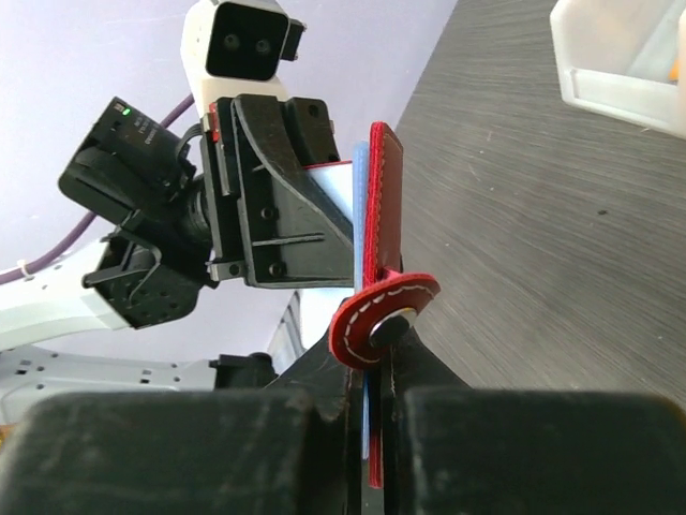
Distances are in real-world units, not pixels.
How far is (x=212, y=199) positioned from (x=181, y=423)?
23.1 cm

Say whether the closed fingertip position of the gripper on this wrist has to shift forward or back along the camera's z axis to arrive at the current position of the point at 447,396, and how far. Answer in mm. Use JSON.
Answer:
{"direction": "back", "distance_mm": 115}

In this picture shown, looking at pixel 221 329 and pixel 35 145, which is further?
pixel 221 329

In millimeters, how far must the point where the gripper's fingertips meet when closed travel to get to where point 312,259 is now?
81

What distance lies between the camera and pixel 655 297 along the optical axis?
0.844ft

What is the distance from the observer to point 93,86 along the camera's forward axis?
0.64 meters

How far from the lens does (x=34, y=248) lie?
700 millimetres

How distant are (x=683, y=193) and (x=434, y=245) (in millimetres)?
255

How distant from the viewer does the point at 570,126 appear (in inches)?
14.35

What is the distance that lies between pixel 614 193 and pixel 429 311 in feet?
0.69

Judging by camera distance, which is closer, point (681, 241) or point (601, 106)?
point (681, 241)

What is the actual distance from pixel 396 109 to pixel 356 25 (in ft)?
0.44

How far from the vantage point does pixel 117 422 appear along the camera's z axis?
34 mm

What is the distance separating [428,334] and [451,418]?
429mm

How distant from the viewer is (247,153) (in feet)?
0.78

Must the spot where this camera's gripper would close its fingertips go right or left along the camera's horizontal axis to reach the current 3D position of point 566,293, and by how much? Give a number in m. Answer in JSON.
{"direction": "right", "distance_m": 0.149}

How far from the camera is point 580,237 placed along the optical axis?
12.66 inches

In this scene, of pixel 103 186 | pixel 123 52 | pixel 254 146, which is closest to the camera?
pixel 254 146

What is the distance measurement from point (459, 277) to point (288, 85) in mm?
419

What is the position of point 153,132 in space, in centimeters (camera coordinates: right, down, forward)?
(-11.6, -7.7, 29.8)

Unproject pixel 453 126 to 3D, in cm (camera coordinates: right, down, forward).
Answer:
(13.1, -15.5, 53.6)

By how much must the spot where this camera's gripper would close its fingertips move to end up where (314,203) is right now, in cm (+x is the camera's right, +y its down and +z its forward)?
(-2.3, -4.2, 6.5)

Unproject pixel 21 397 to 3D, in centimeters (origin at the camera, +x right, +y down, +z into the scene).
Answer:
(-27.9, 12.2, 42.8)

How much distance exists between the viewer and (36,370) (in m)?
0.45

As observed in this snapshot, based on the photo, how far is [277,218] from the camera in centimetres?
24.2

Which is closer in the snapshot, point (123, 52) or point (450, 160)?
point (450, 160)

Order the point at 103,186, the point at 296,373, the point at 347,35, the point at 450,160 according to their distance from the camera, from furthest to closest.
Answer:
1. the point at 347,35
2. the point at 450,160
3. the point at 103,186
4. the point at 296,373
